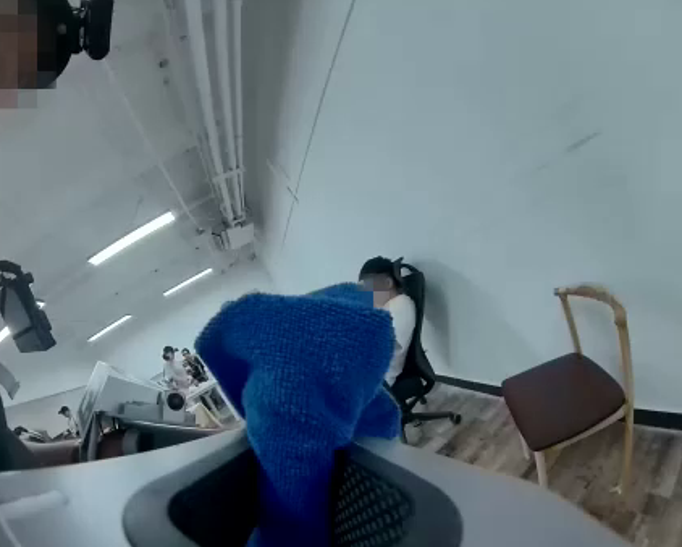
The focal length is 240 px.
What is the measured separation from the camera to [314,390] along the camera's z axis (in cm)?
7.4

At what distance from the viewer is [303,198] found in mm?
2488

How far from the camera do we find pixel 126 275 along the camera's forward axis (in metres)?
3.589

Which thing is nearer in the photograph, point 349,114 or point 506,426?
point 506,426

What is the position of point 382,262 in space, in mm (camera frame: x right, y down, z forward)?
(241, -63, 1450)

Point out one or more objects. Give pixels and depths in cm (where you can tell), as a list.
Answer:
- chair (574, 394)
- cloth (299, 410): 7.0 cm

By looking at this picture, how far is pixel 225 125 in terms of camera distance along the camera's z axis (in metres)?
1.902

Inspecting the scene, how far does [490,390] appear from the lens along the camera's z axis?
1.345m

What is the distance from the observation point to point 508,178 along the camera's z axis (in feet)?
2.845

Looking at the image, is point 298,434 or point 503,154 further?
point 503,154

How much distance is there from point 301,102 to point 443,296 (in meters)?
1.738

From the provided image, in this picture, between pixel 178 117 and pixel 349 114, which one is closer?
pixel 349 114

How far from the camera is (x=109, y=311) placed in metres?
3.721

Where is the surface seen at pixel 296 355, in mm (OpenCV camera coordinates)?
(-14, 27, 76)

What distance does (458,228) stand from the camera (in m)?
1.183

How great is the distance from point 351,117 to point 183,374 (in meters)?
4.252

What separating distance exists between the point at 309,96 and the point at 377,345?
2044 mm

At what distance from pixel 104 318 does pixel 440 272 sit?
19.830 feet
